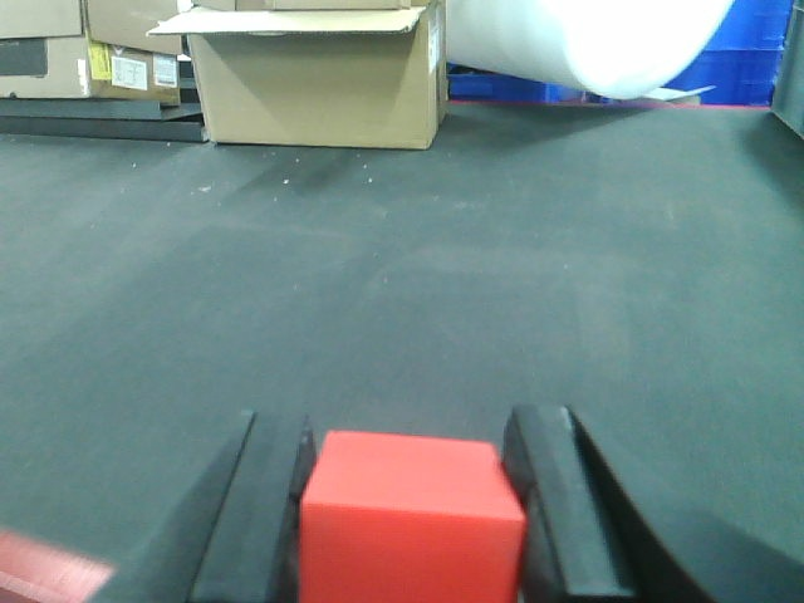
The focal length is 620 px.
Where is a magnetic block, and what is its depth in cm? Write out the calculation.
Position in the image: (413, 520)
Endpoints: (300, 516), (525, 516)
Size in pixels = 525 - 300 = 225 px
Real size ≈ 3.2 cm
Distance = focal length × real size / size in pixels = 620 × 3.2 / 225 = 8.8 cm
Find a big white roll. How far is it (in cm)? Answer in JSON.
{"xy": [591, 38], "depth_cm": 107.1}
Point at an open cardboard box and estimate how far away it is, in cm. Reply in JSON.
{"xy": [320, 82], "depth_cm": 112.3}
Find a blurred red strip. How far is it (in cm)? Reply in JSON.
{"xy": [44, 569], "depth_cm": 41.4}
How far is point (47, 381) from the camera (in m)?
0.598
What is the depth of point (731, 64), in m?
1.449
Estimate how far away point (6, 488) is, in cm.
48.0
